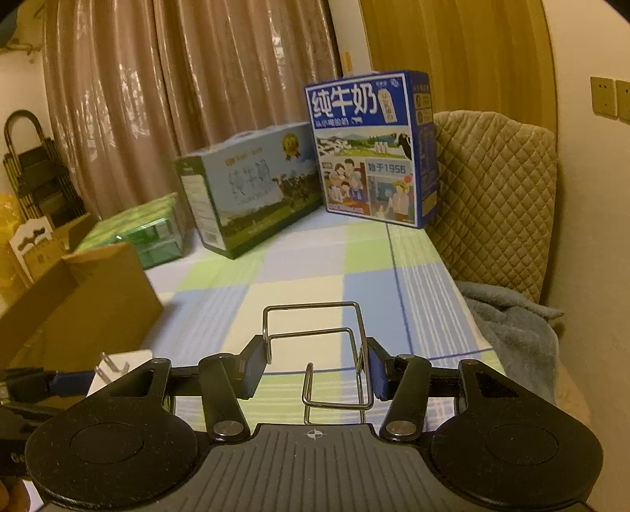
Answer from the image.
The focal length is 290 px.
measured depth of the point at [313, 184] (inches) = 25.3
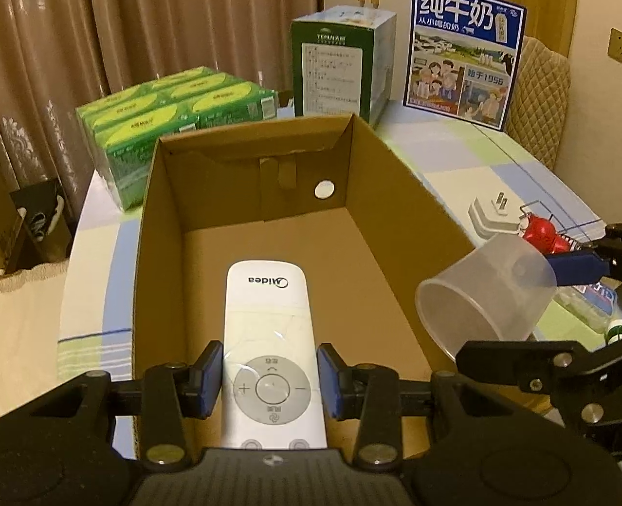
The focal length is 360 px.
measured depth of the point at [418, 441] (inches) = 9.7
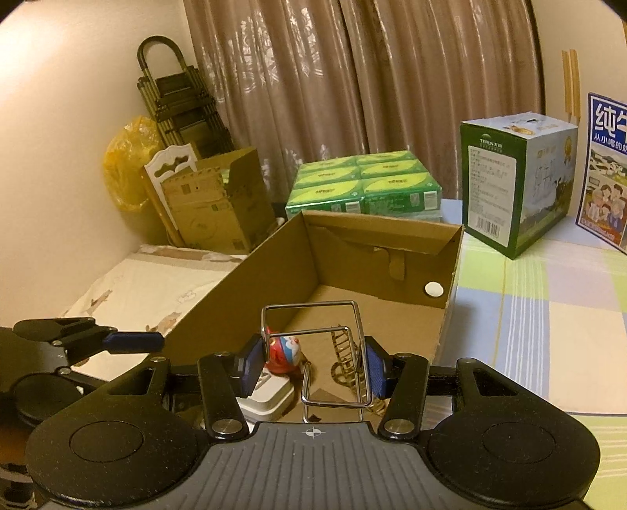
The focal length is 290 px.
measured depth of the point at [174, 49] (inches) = 53.1
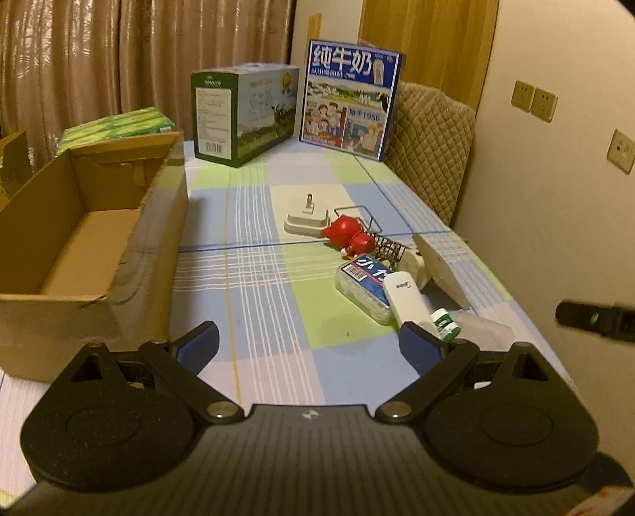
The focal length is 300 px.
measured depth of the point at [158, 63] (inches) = 43.5
